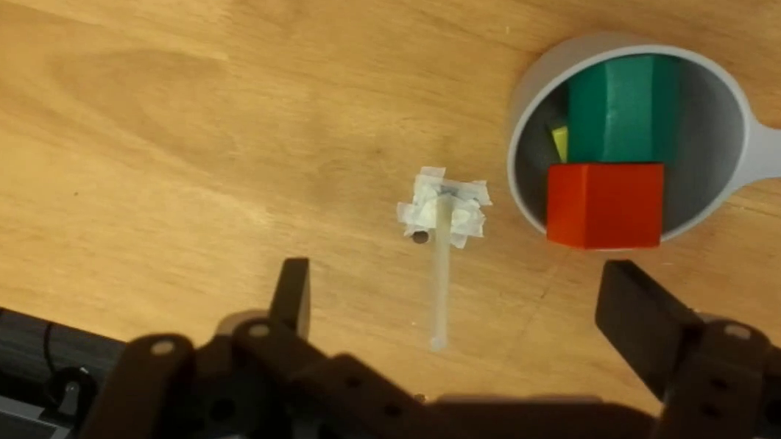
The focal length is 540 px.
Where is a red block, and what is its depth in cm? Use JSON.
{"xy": [607, 204], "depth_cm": 19.8}
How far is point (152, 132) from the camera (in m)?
0.298
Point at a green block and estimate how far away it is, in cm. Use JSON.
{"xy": [622, 109], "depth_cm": 19.2}
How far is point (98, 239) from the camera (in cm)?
34.2
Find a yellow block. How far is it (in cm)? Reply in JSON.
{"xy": [561, 143], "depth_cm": 23.5}
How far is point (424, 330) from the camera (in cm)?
34.4
